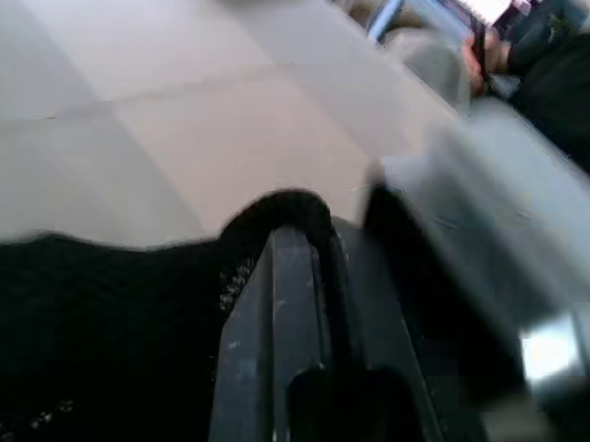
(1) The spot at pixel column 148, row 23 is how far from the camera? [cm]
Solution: 34.7 centimeters from the camera.
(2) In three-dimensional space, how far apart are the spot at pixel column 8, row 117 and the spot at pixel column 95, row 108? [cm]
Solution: It's about 5.0 centimeters.
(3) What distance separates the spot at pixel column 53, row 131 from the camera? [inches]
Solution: About 9.1 inches from the camera.
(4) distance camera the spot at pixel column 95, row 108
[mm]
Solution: Looks like 259 millimeters.
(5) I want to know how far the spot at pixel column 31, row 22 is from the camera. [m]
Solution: 0.274 meters.
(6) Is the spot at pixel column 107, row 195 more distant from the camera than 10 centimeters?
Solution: yep
